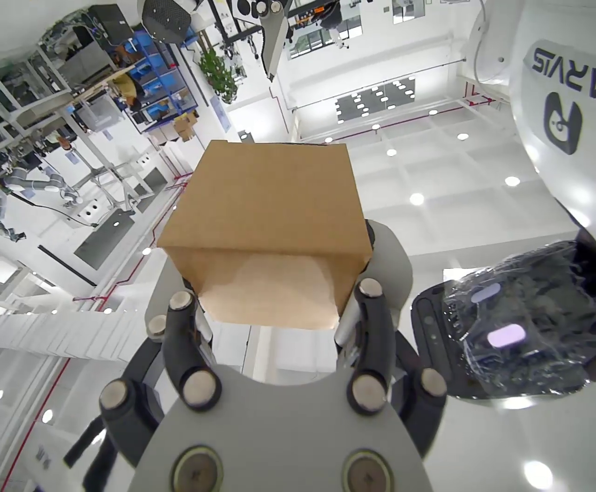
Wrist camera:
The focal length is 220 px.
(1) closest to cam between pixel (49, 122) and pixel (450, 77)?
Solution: Pixel (49, 122) is in front.
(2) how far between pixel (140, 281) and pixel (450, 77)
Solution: Around 9.36 m.
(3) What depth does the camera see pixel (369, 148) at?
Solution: Roughly 6.19 m from the viewpoint.
